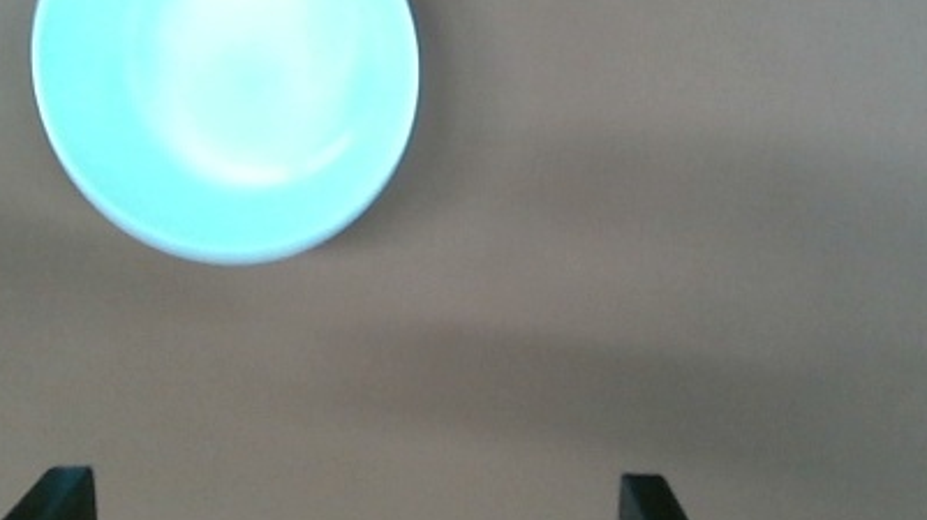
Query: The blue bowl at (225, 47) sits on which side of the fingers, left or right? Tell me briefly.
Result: The blue bowl at (225, 47) lies to the gripper's left.
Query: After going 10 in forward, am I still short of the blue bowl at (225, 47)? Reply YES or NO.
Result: NO
